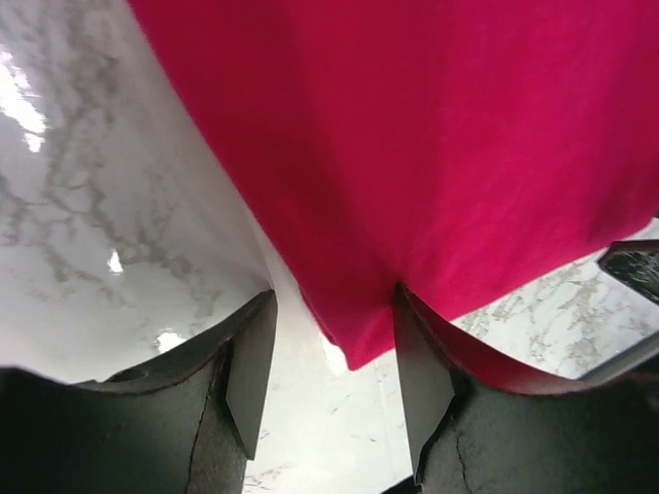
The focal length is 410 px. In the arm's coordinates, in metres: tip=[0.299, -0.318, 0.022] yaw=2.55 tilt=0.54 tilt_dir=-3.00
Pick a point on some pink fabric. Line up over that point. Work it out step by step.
Pink fabric: at (454, 148)
Spot straight below the gripper: (330, 299)
Gap right in the image ≈ 0.048 m
Gap up in the image ≈ 0.050 m
Image right, in the arm's axes = (cos(yaw), sin(yaw)) = (cos(2.55), sin(2.55)) = (-0.830, 0.558)
Image up, in the arm's axes = (-sin(yaw), cos(yaw)) = (-0.558, -0.830)
Move = gap right · image right + gap up · image up = 0.048 · (-0.830, 0.558) + 0.050 · (-0.558, -0.830) = (-0.068, -0.015) m
New position = tip + move = (0.299, -0.318) + (-0.068, -0.015) = (0.231, -0.333) m
Distance to move = √((-0.068)² + (-0.015)²) = 0.070 m
Already lined up (within 0.02 m)? 0.070 ≥ 0.02, so no
